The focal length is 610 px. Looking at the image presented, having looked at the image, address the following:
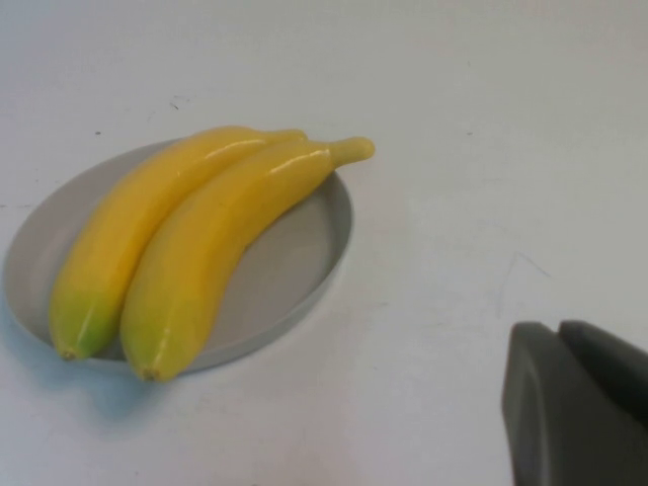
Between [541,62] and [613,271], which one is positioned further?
[541,62]

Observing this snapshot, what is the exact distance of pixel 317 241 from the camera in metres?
0.331

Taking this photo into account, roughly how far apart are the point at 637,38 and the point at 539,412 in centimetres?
51.2

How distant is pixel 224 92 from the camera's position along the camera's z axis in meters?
0.465

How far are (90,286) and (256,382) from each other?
8.2cm

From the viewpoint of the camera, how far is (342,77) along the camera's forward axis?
47.3 cm

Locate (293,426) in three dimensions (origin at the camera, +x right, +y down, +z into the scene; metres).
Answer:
(-0.009, 0.073, 0.252)

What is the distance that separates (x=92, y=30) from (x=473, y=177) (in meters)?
0.387

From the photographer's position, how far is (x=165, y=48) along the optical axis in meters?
0.527

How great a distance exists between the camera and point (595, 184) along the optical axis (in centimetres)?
35.8

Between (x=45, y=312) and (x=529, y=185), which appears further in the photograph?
(x=529, y=185)

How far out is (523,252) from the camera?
1.050ft

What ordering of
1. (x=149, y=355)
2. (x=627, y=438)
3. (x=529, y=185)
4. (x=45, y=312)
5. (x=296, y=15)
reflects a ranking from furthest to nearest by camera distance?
(x=296, y=15)
(x=529, y=185)
(x=45, y=312)
(x=149, y=355)
(x=627, y=438)

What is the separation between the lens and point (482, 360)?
27.1 centimetres

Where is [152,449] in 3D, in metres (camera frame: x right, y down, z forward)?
(-0.066, 0.081, 0.249)

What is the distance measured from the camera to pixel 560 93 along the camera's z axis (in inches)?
17.15

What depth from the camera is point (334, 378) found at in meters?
0.269

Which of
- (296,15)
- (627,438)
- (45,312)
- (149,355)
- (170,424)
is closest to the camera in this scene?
(627,438)

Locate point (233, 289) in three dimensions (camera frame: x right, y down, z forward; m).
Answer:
(-0.042, 0.020, 0.309)

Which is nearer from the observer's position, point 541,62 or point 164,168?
point 164,168

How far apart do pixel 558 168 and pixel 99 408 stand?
0.944ft

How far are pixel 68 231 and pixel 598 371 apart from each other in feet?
1.031

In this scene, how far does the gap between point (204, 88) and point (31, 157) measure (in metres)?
0.135
